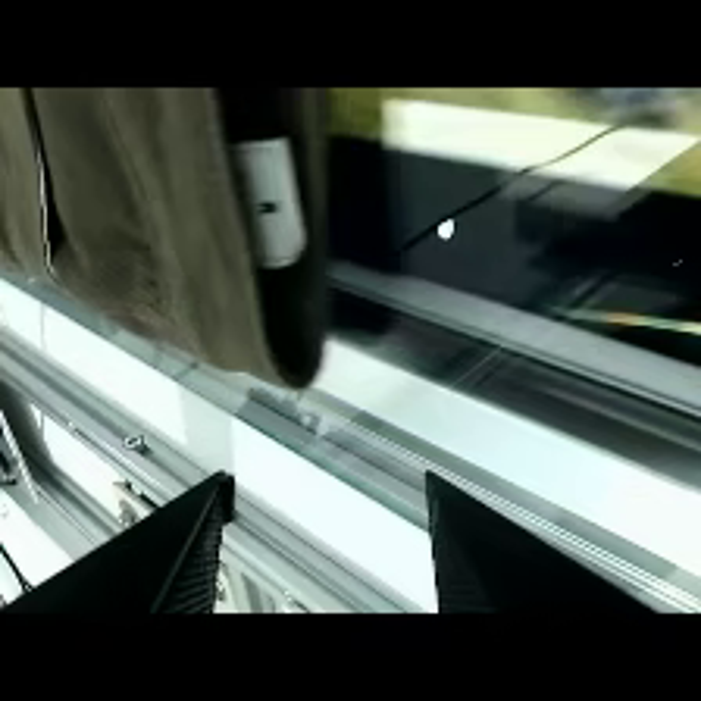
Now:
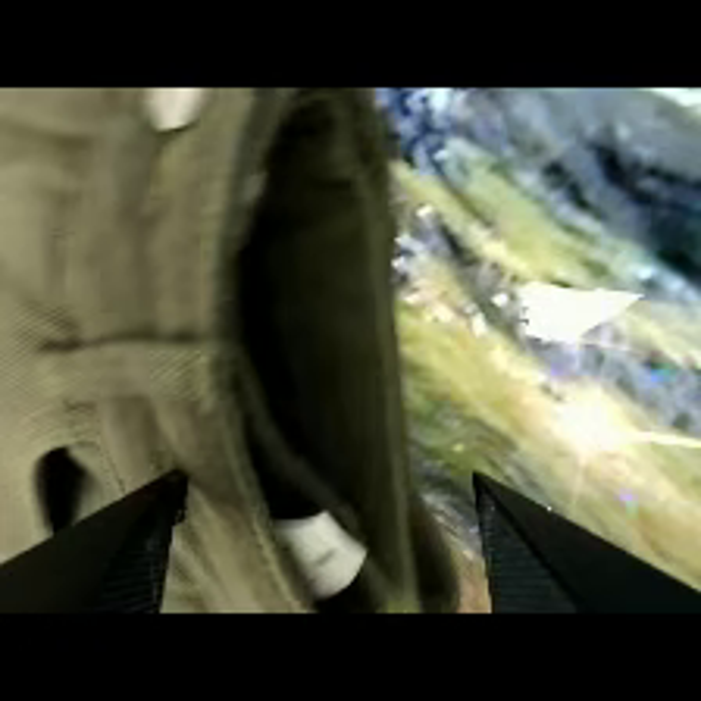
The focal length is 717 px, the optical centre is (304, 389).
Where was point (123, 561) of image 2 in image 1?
on the gripper
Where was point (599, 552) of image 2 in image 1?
on the gripper
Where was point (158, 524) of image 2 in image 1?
on the gripper
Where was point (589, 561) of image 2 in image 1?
on the gripper
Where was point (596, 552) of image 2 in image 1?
on the gripper
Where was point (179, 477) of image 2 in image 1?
on the gripper
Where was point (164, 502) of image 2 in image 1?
on the gripper
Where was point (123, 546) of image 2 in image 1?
on the gripper
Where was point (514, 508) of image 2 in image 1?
on the gripper
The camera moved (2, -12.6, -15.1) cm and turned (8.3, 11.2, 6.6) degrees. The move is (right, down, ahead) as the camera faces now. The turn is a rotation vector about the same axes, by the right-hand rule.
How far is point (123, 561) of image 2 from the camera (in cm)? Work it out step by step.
In image 1: it moves with the camera, so can't triangulate
Estimated depth ≈ 15.4 cm
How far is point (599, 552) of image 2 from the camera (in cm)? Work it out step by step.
In image 1: it moves with the camera, so can't triangulate
Estimated depth ≈ 14.8 cm
